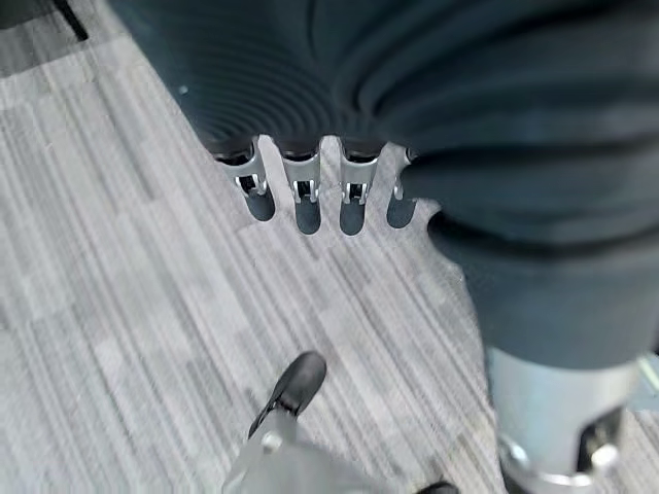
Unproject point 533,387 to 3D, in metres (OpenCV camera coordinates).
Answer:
(0.041, 0.025, 0.068)

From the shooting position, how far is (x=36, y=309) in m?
0.530

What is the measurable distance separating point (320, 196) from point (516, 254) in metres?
0.607

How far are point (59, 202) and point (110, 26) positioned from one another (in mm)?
409

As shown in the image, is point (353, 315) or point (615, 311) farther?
point (353, 315)

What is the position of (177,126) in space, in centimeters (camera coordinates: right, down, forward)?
(-31.6, -27.9, 63.7)

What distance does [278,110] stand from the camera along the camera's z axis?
0.073 meters

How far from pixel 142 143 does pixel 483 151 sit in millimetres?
732

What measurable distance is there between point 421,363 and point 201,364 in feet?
1.253

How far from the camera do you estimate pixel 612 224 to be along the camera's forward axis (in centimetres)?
4.3

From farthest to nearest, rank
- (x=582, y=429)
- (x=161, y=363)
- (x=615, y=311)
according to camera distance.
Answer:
(x=161, y=363) > (x=582, y=429) > (x=615, y=311)

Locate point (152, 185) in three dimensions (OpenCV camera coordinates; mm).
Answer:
(-345, -152, 603)

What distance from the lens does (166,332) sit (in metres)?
0.545

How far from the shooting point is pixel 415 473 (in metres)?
0.537

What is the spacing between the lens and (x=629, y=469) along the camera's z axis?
573 mm

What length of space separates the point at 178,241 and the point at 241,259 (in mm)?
117

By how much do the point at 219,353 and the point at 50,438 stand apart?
27.3 cm

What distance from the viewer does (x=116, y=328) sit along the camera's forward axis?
21.17 inches

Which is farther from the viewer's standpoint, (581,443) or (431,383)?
(431,383)

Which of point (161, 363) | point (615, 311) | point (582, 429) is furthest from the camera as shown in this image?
point (161, 363)

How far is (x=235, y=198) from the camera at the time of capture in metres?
0.616

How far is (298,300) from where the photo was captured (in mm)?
583

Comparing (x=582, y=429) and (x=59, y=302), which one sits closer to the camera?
(x=582, y=429)
